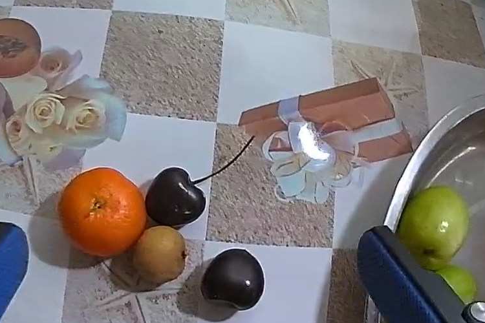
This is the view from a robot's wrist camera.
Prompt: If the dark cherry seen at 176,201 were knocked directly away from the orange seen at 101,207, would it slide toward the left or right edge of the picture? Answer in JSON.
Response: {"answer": "right"}

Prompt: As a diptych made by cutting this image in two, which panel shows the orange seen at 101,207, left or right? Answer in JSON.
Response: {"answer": "left"}

